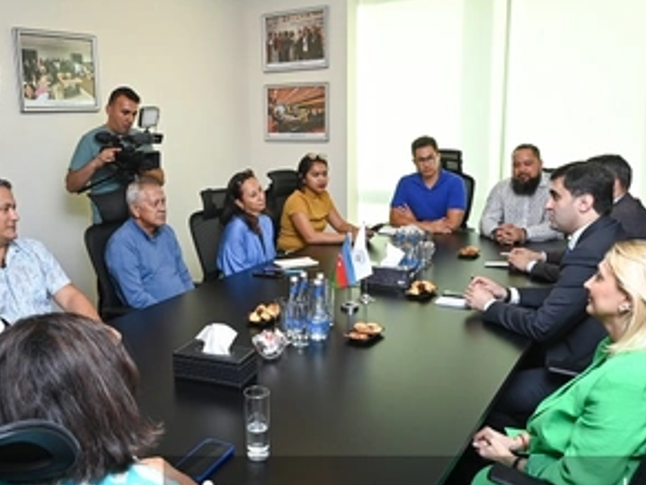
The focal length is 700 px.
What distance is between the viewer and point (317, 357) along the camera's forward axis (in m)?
2.15

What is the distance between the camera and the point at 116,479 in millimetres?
1006

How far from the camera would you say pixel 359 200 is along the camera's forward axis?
609 cm

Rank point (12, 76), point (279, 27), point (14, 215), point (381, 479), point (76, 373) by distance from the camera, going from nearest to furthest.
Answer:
point (76, 373) < point (381, 479) < point (14, 215) < point (12, 76) < point (279, 27)

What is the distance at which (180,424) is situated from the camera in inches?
65.5

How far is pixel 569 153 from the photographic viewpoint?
5.19 m

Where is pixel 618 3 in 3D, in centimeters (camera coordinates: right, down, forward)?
(194, -156, 497)

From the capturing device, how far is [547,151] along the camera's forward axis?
207 inches

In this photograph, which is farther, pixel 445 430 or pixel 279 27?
pixel 279 27

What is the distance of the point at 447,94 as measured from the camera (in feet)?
18.6

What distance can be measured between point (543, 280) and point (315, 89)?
3.22 meters

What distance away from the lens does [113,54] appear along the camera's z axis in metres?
4.79

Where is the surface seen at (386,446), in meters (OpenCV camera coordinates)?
(0.14, 0.46, 1.56)

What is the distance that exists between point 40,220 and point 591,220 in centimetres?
321

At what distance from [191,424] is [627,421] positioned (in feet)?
3.27

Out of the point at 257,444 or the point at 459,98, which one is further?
the point at 459,98

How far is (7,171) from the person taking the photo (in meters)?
4.12

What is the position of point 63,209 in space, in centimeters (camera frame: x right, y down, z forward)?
(-168, -21, 446)

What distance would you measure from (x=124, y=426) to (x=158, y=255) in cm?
218

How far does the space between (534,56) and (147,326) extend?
3875 mm

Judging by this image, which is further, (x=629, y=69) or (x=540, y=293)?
(x=629, y=69)

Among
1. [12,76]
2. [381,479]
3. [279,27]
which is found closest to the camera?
[381,479]

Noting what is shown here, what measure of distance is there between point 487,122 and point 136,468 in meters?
4.89
